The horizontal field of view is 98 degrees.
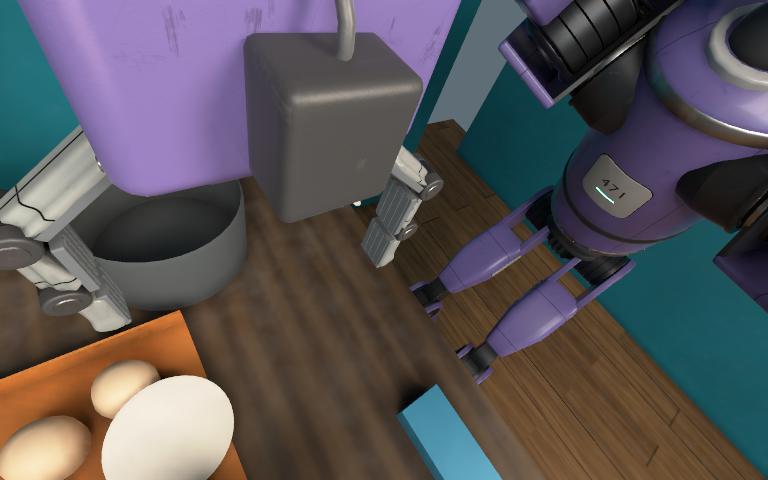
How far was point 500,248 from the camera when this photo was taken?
2.798ft

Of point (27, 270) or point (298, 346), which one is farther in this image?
point (298, 346)

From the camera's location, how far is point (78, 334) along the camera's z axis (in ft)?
1.257

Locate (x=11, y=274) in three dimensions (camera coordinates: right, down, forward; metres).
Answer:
(-0.441, 0.041, 0.399)

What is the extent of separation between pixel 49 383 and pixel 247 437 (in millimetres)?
209

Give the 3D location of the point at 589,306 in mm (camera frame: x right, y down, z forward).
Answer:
(1079, 349, 1770)

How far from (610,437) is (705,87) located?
1539 millimetres

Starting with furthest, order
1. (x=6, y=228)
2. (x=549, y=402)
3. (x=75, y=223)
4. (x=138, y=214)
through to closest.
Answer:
(x=549, y=402)
(x=138, y=214)
(x=75, y=223)
(x=6, y=228)

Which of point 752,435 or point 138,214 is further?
point 752,435

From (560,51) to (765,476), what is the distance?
7.131 ft

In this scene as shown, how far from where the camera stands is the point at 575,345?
5.241 feet

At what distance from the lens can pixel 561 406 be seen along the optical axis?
1396 mm

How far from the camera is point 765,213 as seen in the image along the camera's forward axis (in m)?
0.355

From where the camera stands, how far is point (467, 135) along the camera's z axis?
2133 mm

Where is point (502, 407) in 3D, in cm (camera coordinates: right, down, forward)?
(46.5, 65.7, 132.4)

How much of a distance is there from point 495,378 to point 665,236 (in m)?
1.005

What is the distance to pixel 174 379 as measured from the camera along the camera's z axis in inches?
13.63

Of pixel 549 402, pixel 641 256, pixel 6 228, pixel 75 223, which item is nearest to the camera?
pixel 6 228

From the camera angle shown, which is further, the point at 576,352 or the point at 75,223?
the point at 576,352

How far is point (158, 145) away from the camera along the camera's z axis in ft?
0.230

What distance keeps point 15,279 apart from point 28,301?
0.036 metres

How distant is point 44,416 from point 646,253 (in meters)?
1.967

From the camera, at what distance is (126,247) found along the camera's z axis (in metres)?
0.452
